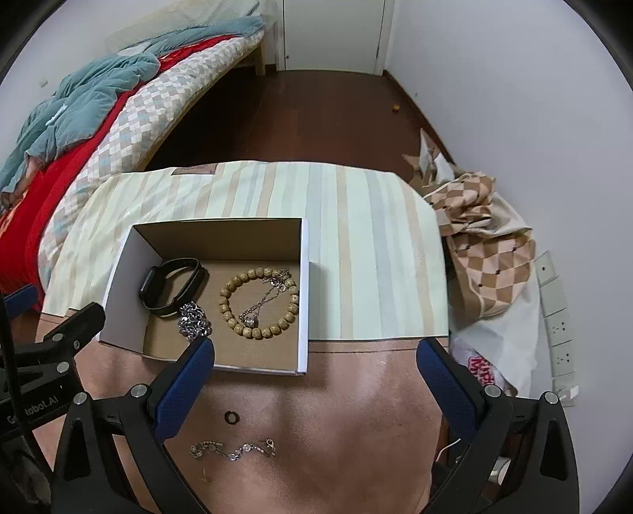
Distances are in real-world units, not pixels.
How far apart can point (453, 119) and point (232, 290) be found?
1.209 metres

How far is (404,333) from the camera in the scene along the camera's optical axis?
221 mm

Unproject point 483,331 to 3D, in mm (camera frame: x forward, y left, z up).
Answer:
(504, -433, -163)

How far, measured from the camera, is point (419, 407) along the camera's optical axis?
189 millimetres

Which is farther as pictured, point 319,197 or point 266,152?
point 266,152

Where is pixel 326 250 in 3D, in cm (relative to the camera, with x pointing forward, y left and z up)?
(26.0, -1.2, 2.0)

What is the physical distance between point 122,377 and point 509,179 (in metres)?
1.045

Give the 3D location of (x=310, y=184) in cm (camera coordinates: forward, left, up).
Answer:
(30.1, 0.6, 10.8)

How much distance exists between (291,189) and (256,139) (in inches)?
37.85

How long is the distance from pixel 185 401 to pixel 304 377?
0.144m

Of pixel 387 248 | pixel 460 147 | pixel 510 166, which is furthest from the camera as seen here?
pixel 460 147

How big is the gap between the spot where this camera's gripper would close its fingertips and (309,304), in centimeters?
10.5

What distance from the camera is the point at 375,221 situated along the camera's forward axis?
27.5 centimetres

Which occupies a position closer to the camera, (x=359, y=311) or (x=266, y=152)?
(x=359, y=311)

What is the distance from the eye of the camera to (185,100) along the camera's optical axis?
1.733 feet

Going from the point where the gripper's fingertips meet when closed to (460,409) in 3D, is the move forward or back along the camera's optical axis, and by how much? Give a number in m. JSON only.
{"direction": "back", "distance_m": 0.067}

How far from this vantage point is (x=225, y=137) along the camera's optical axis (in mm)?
1067

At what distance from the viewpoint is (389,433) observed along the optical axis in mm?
178

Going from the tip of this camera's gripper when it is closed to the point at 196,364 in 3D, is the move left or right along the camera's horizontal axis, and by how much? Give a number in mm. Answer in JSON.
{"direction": "left", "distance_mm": 49}

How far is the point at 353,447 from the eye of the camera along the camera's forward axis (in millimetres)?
173

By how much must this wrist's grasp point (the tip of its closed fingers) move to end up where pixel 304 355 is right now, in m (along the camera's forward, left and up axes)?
(0.016, 0.007, -0.017)

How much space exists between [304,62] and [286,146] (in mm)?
1301

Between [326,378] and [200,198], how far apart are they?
0.859 ft

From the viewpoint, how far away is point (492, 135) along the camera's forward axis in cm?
62.5

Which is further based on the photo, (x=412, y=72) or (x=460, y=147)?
(x=412, y=72)

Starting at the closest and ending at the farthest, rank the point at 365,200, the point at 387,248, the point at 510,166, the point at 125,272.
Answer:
1. the point at 125,272
2. the point at 387,248
3. the point at 365,200
4. the point at 510,166

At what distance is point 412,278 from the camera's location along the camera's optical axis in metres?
0.246
